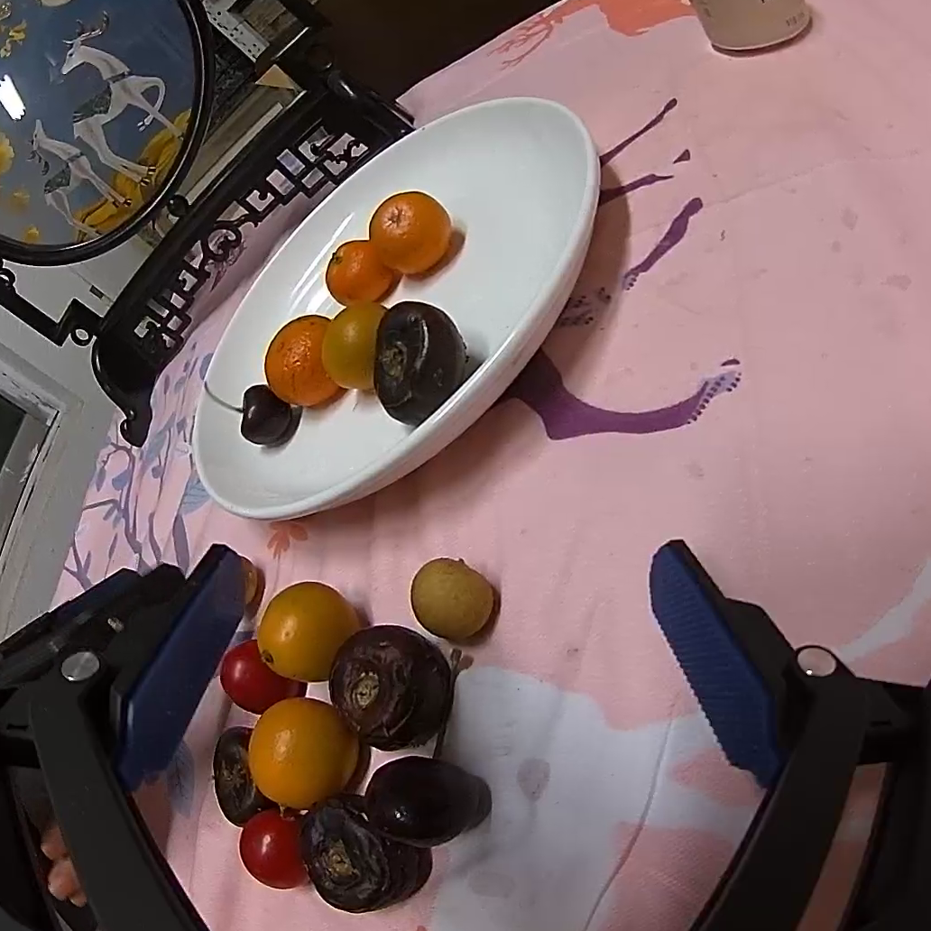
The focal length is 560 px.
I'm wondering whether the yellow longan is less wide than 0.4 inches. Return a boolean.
False
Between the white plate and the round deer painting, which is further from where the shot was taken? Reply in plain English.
I'd go with the round deer painting.
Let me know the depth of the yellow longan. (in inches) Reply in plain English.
It's 6.0 inches away.
